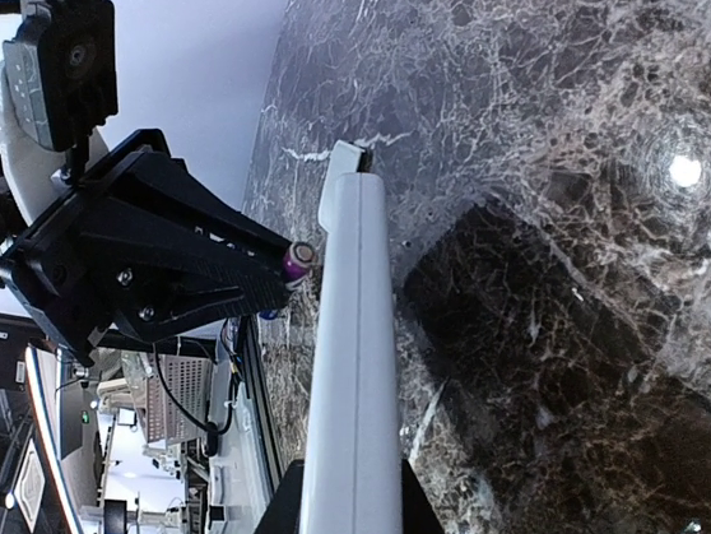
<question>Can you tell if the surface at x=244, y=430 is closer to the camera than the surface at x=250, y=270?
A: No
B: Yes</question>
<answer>A</answer>
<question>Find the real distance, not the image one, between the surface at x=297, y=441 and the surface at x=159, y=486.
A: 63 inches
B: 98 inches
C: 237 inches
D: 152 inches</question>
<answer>D</answer>
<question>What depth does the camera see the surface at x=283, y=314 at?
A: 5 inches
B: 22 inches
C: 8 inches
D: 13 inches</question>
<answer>D</answer>
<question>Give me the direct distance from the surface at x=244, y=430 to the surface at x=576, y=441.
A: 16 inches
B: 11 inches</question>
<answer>A</answer>
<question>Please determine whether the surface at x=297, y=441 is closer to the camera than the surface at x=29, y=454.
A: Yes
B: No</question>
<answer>A</answer>
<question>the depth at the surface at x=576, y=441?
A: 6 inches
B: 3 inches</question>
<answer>B</answer>
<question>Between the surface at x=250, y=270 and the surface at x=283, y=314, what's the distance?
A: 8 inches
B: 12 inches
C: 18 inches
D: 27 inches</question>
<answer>A</answer>
